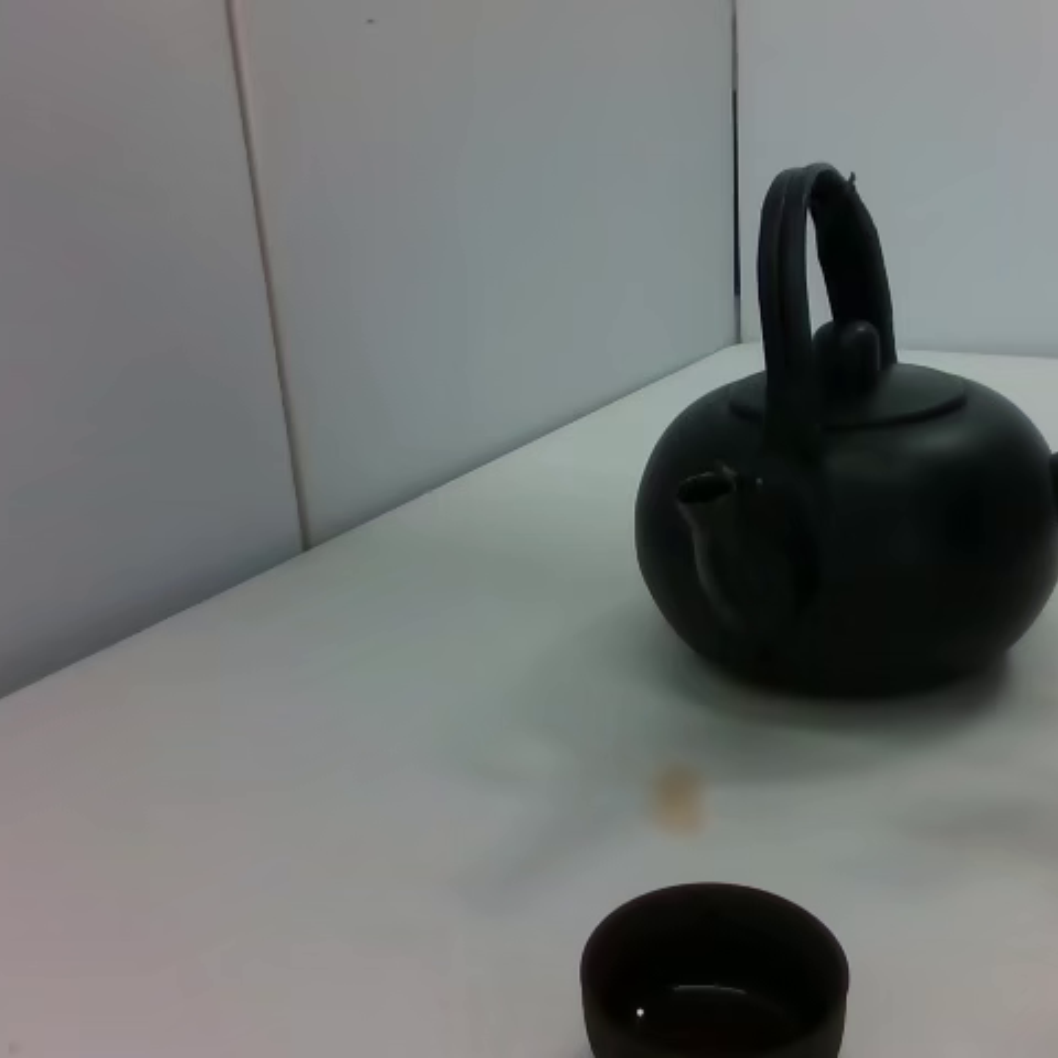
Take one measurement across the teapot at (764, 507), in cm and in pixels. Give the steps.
Actual span ≈ 11.2 cm
Endpoints: (651, 590), (947, 373)
Span in the image = √((947 - 651)² + (590 - 373)²) = 367 px
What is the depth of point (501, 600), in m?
0.506
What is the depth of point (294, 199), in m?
0.542
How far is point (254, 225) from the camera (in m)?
0.529
